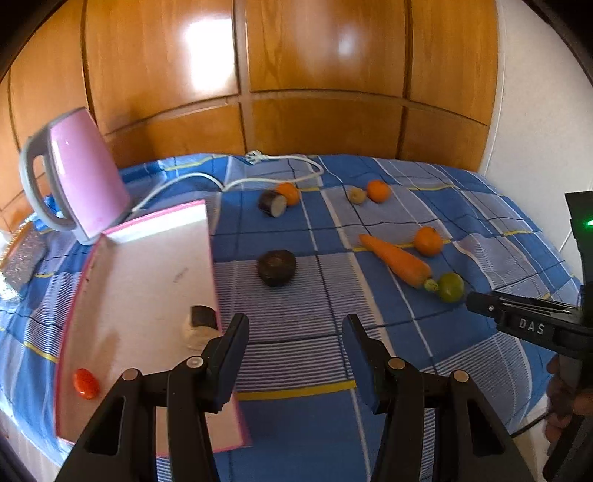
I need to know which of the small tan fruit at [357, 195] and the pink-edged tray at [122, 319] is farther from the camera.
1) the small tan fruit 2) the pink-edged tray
1
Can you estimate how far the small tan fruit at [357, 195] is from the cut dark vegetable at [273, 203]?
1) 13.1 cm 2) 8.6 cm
1
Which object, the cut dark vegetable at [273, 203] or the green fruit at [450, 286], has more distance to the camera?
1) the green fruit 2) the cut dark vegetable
2
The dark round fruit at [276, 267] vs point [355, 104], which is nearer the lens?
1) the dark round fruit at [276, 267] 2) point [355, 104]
1
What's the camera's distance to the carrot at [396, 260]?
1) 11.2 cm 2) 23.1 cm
2
